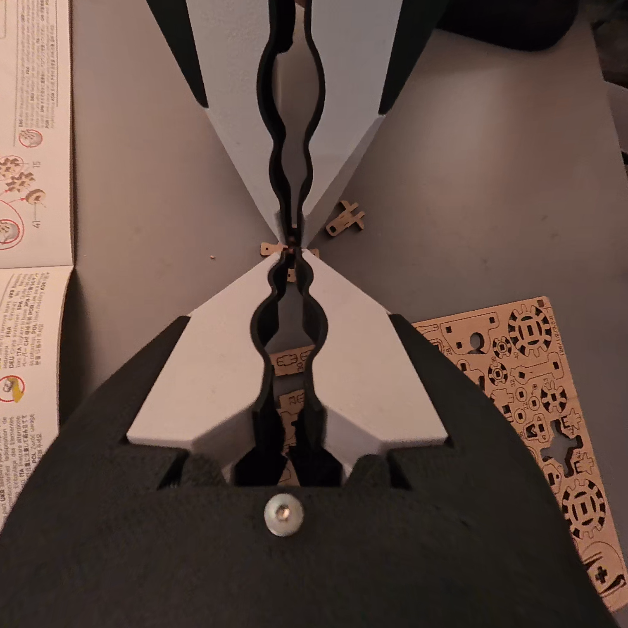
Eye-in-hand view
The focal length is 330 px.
What is the distance between the camera and the surface at (x=259, y=345)?
(A) 62 millimeters (B) 91 millimeters
B
The surface at (x=479, y=371) — depth?
(A) 378 millimeters (B) 94 millimeters (C) 188 millimeters
C
camera to the surface at (x=291, y=376) longer than camera to the surface at (x=419, y=255)?
(A) Yes (B) No
B
how far away is the surface at (x=430, y=359) from the camera in this shot
(A) 52 millimeters (B) 85 millimeters
B
What's the difference between how far the surface at (x=440, y=140) is and how far the surface at (x=203, y=1) is from the camera?
(A) 223 millimeters (B) 111 millimeters
B
how far between the surface at (x=479, y=371) and the surface at (x=440, y=140)
(A) 136 millimeters (B) 313 millimeters (C) 206 millimeters (D) 474 millimeters
A
